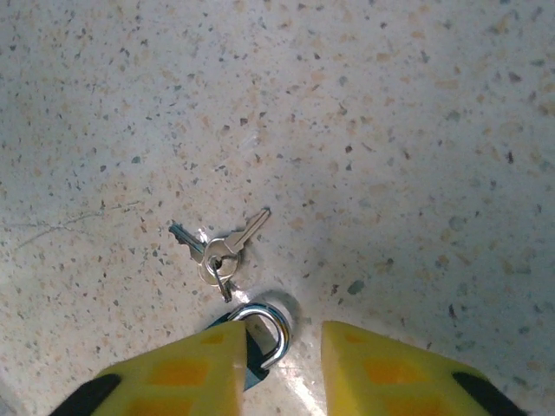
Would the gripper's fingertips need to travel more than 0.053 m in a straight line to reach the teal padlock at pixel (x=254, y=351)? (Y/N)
N.
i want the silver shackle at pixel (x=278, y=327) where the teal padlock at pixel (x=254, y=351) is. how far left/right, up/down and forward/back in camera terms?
Left by 0.01 m, down by 0.01 m, forward by 0.00 m.
